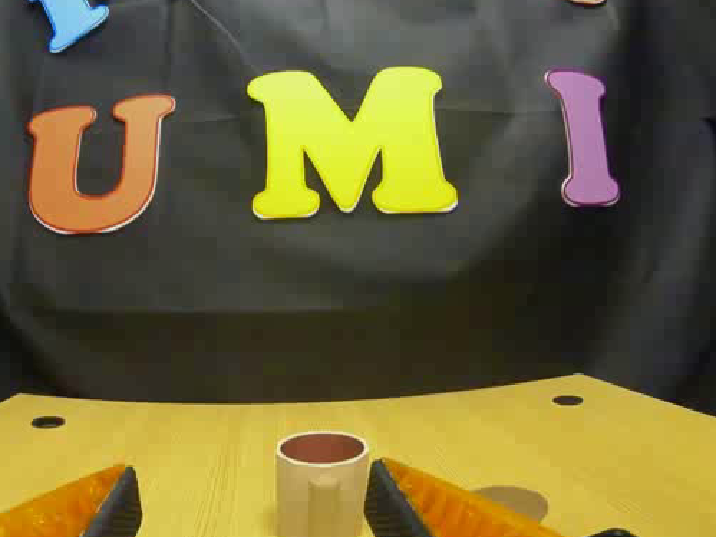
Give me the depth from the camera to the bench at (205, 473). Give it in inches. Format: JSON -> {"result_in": 15.9}
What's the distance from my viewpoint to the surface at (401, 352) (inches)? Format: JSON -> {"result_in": 28.4}
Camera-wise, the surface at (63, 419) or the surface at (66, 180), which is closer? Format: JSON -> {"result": "surface at (63, 419)"}
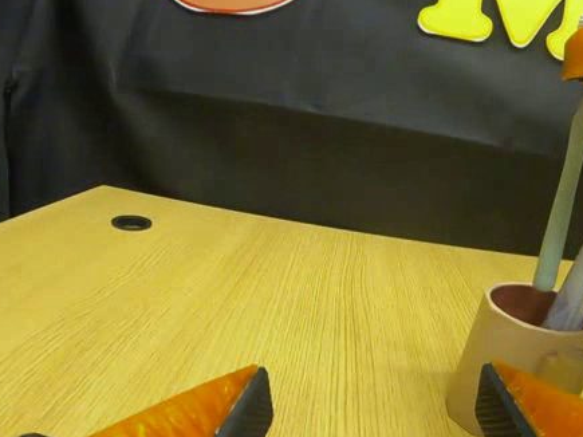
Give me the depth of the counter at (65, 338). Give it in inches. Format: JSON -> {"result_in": 10.1}
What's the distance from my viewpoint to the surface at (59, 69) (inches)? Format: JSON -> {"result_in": 23.1}
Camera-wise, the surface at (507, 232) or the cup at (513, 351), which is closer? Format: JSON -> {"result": "cup at (513, 351)"}
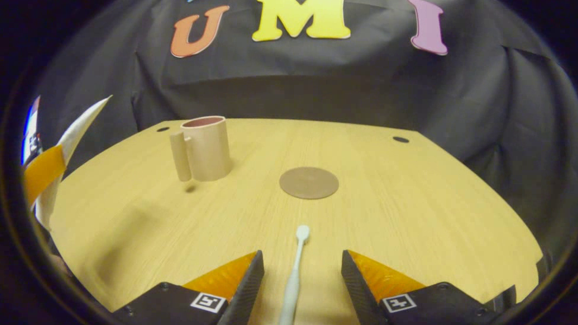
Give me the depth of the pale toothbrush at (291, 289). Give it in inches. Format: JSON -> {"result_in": 4.9}
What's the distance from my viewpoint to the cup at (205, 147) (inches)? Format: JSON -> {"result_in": 10.4}
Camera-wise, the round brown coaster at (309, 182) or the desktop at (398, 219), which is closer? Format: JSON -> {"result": "desktop"}
